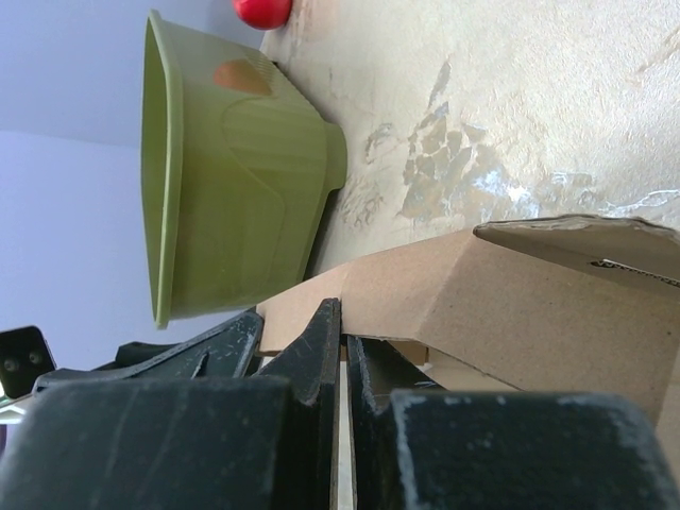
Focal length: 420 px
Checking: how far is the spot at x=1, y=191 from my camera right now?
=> 68.3 cm
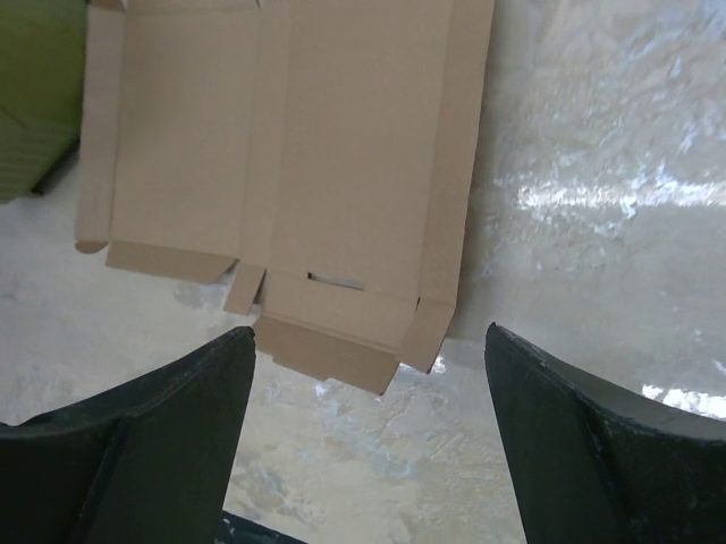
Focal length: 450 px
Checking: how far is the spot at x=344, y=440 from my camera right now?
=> 31.9 cm
